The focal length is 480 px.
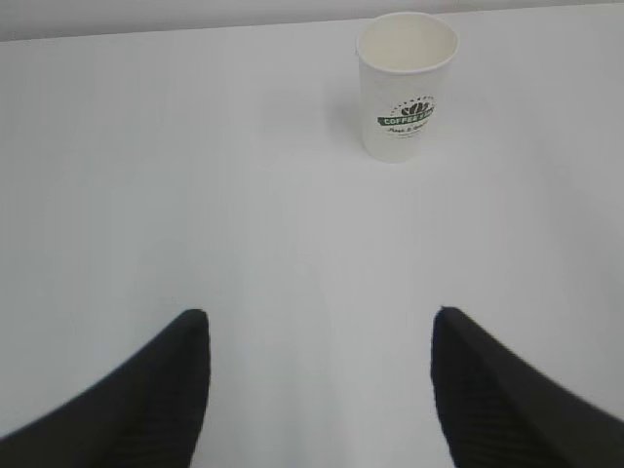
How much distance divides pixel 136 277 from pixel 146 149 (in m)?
0.152

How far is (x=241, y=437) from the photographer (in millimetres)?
327

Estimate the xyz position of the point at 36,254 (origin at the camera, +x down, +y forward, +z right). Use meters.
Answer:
(0.032, 0.419, -0.239)

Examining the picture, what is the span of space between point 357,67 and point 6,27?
1.509 ft

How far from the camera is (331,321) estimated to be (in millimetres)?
376

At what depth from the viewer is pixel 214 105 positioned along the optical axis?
0.534 metres

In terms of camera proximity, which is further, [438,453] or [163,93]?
[163,93]

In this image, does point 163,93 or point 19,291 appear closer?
point 19,291

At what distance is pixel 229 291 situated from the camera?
1.292ft

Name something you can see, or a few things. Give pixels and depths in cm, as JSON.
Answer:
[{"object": "paper cup", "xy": [406, 86], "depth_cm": 38.8}]

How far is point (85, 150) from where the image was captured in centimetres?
49.5

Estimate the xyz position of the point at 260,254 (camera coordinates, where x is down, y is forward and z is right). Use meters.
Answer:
(0.032, 0.415, -0.045)

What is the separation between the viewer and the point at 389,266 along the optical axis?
40.4 cm

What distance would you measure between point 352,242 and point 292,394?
13.9 centimetres

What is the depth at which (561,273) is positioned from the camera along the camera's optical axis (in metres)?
0.397

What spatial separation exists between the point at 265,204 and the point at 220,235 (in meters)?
0.052

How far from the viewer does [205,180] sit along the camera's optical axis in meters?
0.467
